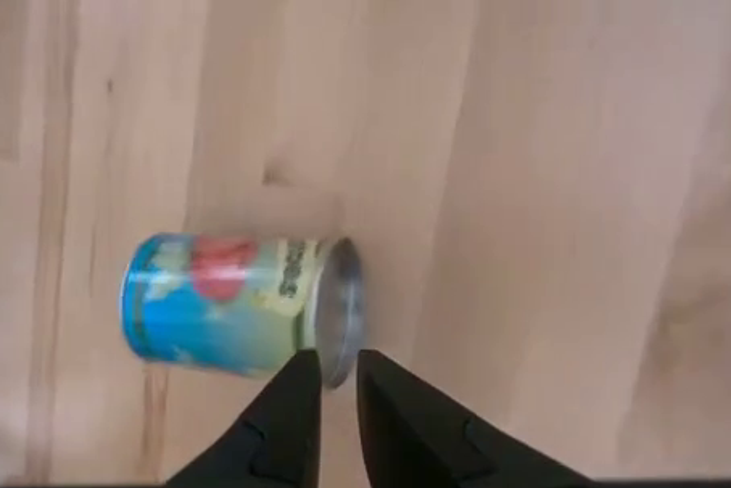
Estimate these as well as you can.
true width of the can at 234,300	0.060 m.
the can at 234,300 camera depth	0.222 m.
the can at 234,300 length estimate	0.113 m.
